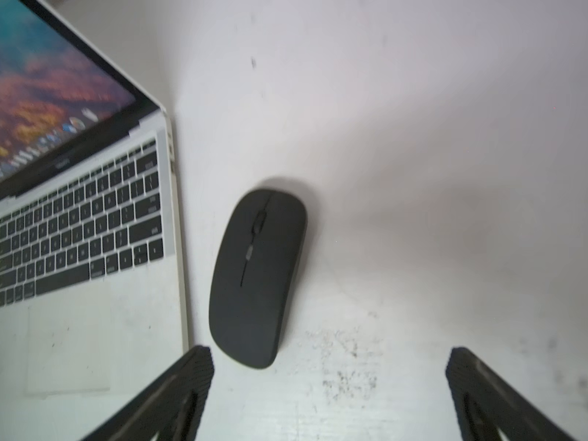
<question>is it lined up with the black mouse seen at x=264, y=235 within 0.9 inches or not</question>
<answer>No.</answer>
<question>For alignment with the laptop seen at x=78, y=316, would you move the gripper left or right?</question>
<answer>The answer is left.</answer>
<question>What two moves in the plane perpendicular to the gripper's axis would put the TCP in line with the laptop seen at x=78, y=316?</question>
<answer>It's 9.6 inches to the left and 3.9 inches down.</answer>
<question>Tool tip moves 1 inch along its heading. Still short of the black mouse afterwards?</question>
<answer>Yes.</answer>
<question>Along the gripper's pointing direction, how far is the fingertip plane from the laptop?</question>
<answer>4.4 inches from the fingertips.</answer>
